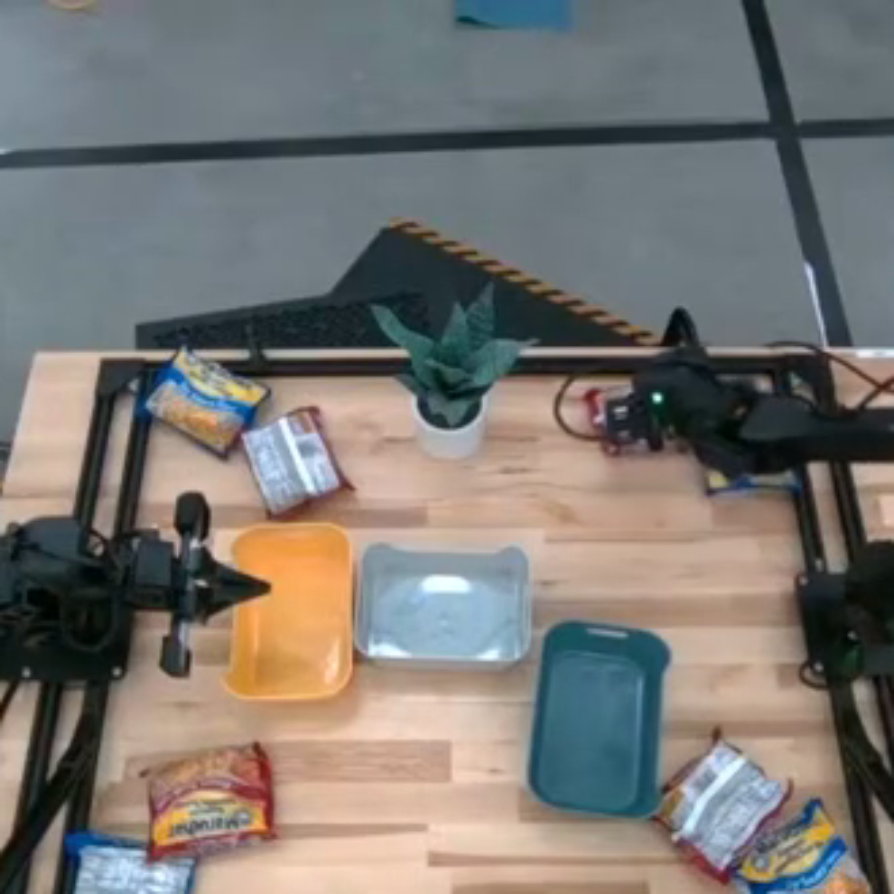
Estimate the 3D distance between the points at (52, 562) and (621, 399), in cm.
63.0
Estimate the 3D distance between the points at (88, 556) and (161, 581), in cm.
7.1
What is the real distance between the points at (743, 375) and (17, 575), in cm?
82.2
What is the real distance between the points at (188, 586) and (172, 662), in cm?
8.7
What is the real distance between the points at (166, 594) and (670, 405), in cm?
54.7
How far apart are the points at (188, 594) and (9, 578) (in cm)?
17.4
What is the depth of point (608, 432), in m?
1.02
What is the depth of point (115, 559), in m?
0.87
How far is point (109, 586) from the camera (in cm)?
85.5
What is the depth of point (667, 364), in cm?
90.1
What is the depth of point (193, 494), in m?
0.89
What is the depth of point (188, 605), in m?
0.86
